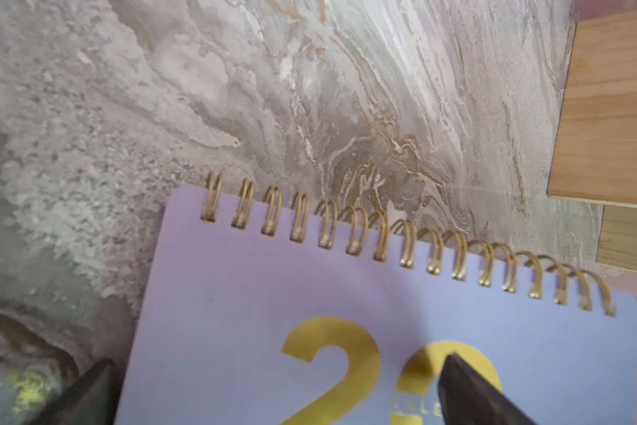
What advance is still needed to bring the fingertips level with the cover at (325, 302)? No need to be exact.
0.01m

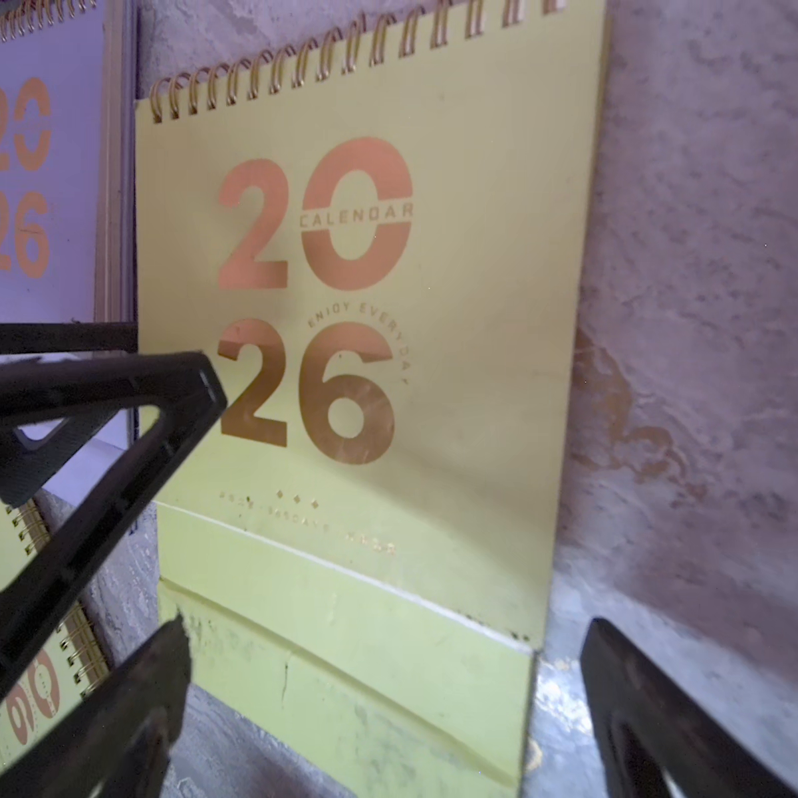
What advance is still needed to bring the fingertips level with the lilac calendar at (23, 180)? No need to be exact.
0.16m

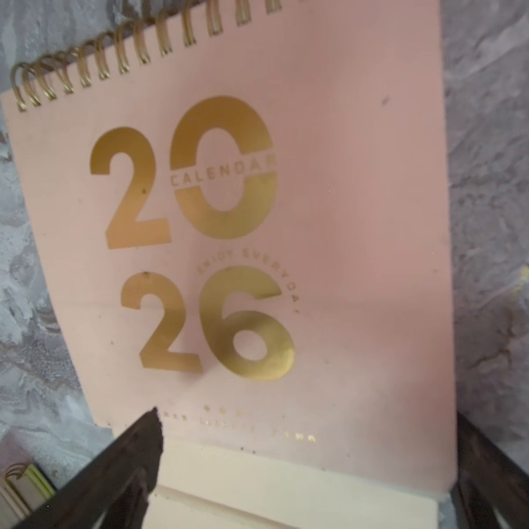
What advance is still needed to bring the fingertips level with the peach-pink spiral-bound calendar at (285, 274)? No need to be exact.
0.03m

